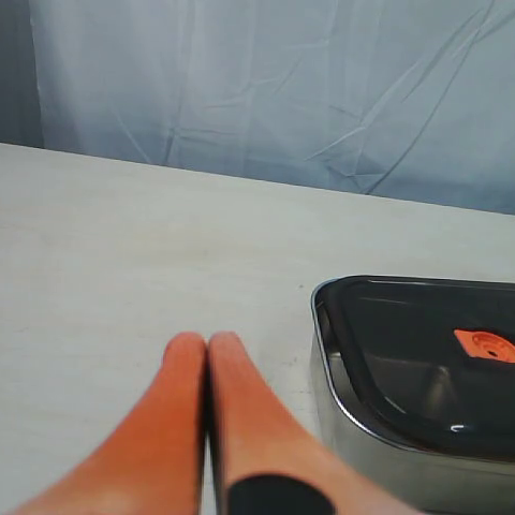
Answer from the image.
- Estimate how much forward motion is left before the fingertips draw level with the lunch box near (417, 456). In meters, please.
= 0.113
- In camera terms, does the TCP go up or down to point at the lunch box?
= down
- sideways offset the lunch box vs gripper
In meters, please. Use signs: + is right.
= +0.109
